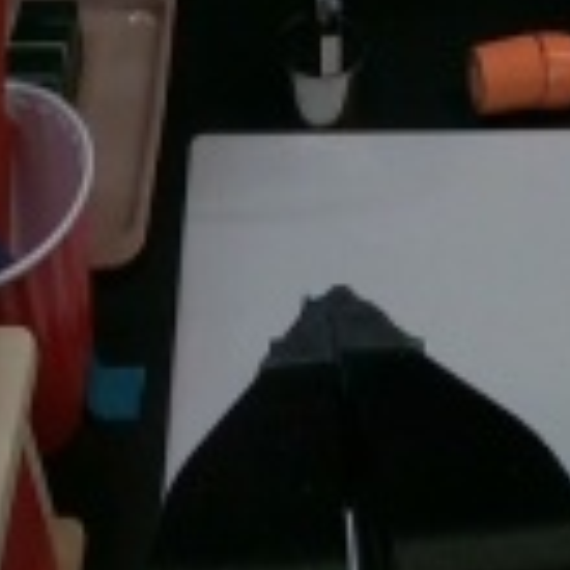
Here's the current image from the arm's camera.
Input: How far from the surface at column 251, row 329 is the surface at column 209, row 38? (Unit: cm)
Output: roughly 20.1 centimeters
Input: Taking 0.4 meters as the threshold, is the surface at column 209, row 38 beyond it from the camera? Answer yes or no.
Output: yes
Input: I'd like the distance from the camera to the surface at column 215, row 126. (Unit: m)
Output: roughly 0.492 meters
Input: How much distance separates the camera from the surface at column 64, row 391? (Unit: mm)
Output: roughly 352 millimeters
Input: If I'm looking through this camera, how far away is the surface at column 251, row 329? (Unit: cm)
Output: roughly 40.4 centimeters
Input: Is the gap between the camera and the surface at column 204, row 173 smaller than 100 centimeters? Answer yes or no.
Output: yes
